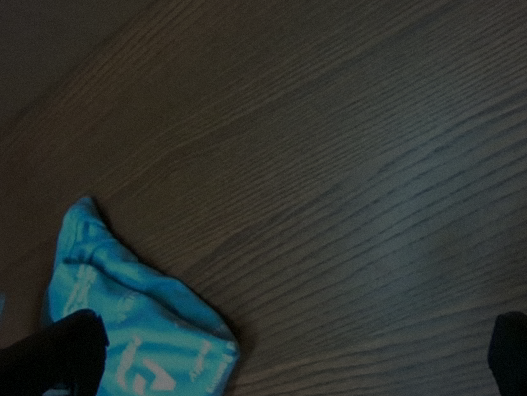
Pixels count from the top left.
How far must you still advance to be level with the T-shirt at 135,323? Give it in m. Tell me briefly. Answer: 0.217 m forward.
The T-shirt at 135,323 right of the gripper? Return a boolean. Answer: false
